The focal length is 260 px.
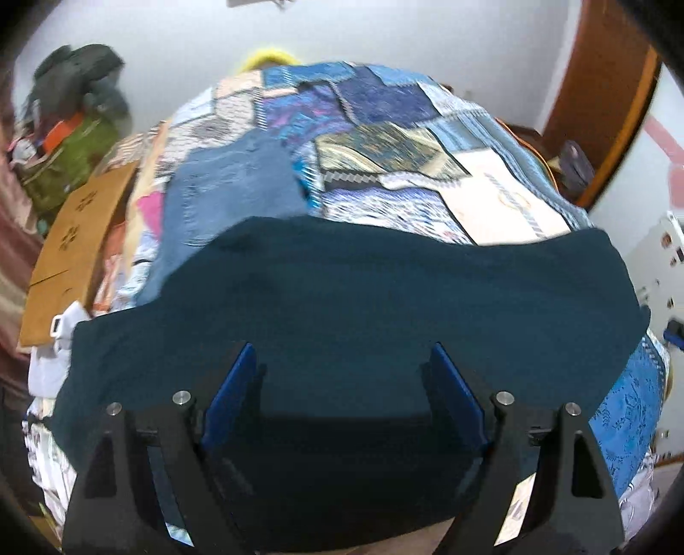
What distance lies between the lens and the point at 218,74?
968 millimetres

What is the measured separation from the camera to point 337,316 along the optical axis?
0.515 ft

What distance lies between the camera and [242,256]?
0.631ft

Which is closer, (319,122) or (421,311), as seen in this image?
(421,311)

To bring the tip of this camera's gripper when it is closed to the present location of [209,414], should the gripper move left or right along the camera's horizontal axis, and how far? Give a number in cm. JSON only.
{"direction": "left", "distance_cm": 4.1}

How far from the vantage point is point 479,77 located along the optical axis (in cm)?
121.6

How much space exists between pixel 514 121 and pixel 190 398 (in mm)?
2464

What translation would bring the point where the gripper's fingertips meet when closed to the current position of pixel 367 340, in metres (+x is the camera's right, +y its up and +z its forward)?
(0.014, -0.003, 0.019)

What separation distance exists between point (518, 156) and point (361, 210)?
35.8 centimetres

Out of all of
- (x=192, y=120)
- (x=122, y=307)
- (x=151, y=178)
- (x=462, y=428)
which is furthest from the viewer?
(x=192, y=120)

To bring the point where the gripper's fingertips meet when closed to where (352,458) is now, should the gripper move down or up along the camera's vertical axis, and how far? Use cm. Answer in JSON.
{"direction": "down", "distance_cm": 6.3}

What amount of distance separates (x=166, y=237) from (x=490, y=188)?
46.1cm

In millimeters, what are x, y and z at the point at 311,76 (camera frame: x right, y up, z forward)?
(-85, 528, 547)

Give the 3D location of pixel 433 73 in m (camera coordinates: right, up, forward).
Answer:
(0.559, 1.253, 1.202)

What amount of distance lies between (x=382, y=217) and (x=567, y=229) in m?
0.27

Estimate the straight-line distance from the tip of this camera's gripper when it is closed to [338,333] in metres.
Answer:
0.02

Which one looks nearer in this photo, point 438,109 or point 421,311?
point 421,311

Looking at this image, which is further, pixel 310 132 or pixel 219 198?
pixel 310 132

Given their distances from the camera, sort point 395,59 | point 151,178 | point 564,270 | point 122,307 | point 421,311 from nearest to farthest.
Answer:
point 421,311 < point 564,270 < point 122,307 < point 151,178 < point 395,59

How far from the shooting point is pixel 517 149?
390mm

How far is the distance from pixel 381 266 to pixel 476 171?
30.9 cm

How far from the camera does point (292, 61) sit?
1.02 metres

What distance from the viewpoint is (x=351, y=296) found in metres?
0.17

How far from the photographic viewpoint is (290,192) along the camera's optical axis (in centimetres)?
24.8

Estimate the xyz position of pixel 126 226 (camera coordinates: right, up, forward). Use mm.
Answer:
(-405, 91, 360)

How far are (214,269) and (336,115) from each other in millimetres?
471

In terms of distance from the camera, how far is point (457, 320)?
0.16m
